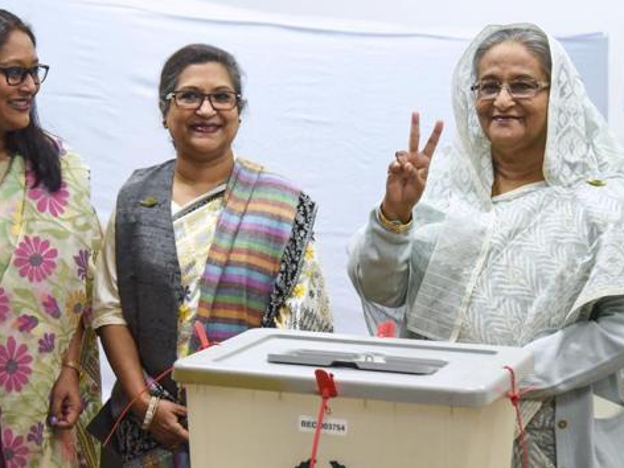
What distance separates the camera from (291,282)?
2.11m

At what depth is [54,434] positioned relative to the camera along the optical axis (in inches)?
83.3

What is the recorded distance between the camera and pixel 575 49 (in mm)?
3565

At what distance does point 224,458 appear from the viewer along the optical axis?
1444 millimetres

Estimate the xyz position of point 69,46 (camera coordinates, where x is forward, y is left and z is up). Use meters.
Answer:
(3.38, 0.73, 0.56)

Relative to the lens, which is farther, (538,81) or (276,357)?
(538,81)

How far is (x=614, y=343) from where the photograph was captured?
1.83m

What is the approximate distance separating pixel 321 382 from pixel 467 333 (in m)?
0.65

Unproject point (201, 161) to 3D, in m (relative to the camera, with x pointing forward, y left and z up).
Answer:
(2.20, 0.22, 0.14)

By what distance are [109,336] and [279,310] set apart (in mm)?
334

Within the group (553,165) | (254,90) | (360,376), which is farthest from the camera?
(254,90)

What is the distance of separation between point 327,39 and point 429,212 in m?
1.50

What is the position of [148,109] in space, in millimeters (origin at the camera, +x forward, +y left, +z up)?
(3436, 498, 381)

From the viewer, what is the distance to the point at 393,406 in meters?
1.34

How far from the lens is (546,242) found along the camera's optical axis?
6.25 ft

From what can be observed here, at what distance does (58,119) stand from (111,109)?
0.16 m

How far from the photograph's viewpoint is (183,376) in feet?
4.73

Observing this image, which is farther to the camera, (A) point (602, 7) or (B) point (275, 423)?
(A) point (602, 7)

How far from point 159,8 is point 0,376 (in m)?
1.69

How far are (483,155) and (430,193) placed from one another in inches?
4.8

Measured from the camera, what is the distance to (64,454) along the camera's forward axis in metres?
2.13

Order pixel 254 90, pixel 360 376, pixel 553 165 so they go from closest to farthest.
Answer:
pixel 360 376, pixel 553 165, pixel 254 90

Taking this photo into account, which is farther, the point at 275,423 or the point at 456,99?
the point at 456,99
